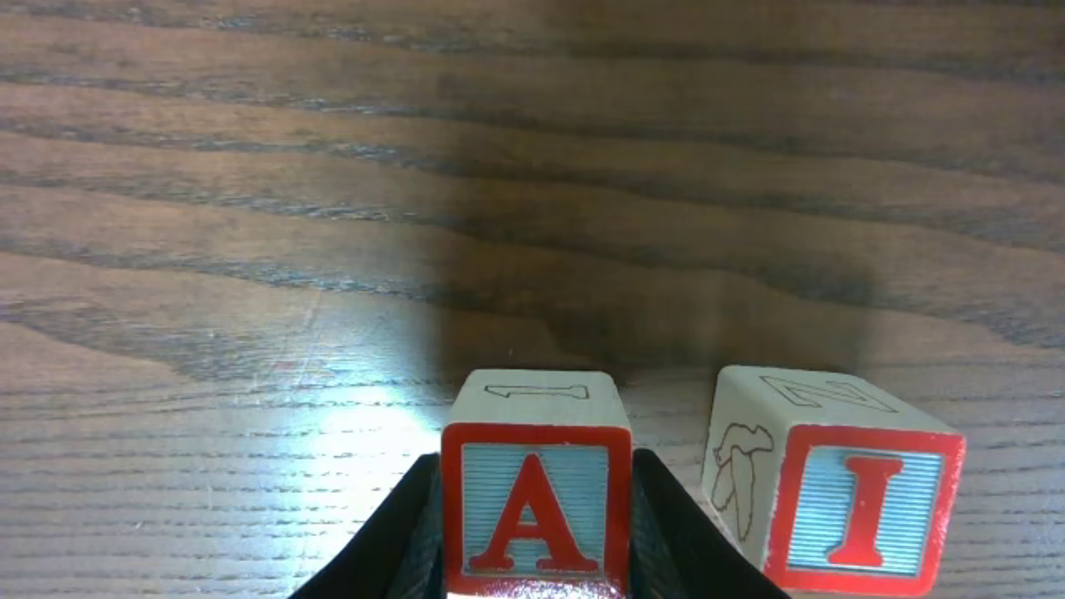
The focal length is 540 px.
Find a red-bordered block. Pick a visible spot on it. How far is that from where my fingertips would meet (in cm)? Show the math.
Where the fingertips would meet: pixel (526, 495), depth: about 9.5 cm
Red-bordered block: pixel (877, 455), depth: about 8.6 cm
Ahead = object depth - fingertip depth = 8.6 - 9.5 = -0.9 cm
Right of the fingertips: about 5.6 cm
Down from the fingertips: about -0.9 cm
Distance = sqrt(ahead^2 + right^2 + down^2) = sqrt((-0.9)^2 + 5.6^2 + (-0.9)^2) = 5.7 cm
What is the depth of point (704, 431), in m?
0.117
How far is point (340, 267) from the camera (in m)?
0.110
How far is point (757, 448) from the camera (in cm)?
9.4
